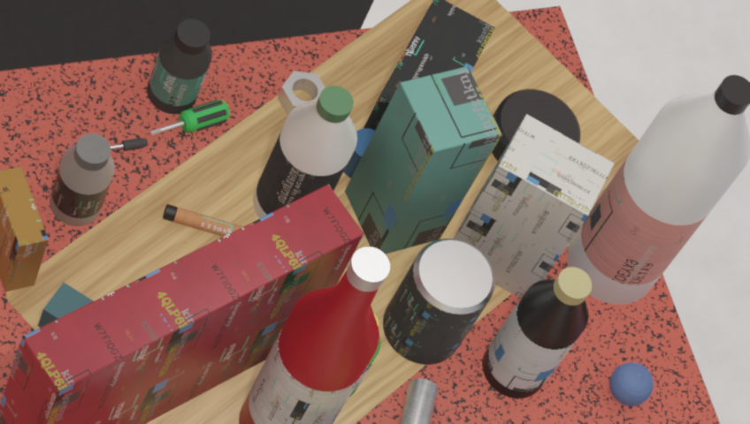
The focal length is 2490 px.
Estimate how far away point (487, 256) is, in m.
2.266
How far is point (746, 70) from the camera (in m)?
3.327
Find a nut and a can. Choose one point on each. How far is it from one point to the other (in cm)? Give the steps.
Nut: at (302, 84), depth ≈ 233.5 cm
Can: at (438, 301), depth ≈ 214.2 cm
Gap across the image ≈ 23.2 cm
Depth gap = 233.5 − 214.2 = 19.3 cm
Straight-line distance = √(gap across the image² + depth gap²) = √(23.2² + 19.3²) = 30.2 cm
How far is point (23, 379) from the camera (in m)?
1.963
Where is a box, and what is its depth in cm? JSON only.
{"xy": [19, 232], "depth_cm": 209.5}
